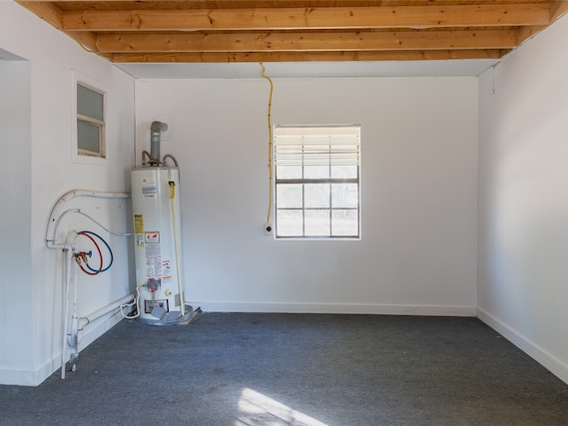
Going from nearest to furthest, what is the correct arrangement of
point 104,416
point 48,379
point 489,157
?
1. point 104,416
2. point 48,379
3. point 489,157

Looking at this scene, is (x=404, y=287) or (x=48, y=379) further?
(x=404, y=287)

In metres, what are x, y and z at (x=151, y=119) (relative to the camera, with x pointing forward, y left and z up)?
(3.92, 1.39, 0.98)

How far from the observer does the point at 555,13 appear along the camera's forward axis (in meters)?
2.46

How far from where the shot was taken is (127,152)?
3785 mm

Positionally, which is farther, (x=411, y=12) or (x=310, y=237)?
(x=310, y=237)

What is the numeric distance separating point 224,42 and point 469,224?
289 centimetres

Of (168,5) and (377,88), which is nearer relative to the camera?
(168,5)

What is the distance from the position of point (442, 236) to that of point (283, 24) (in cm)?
252

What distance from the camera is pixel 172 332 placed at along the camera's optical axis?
3369 mm

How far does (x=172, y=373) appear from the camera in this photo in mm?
2615

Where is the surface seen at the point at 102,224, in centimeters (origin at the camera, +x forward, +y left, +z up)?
(332, 160, -11)

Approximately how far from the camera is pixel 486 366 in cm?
266

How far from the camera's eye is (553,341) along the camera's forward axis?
2.55m

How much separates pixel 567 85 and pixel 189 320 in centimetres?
357

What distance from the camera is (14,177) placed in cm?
245

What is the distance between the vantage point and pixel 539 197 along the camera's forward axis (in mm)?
2682

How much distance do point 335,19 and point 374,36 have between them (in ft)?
1.65

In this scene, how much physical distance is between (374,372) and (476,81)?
296 centimetres

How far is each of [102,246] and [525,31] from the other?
3891 mm

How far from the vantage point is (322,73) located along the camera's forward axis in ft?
11.9

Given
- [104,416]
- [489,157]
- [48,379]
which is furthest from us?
[489,157]

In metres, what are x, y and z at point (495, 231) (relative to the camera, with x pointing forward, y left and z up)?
(3.33, -1.93, -0.17)
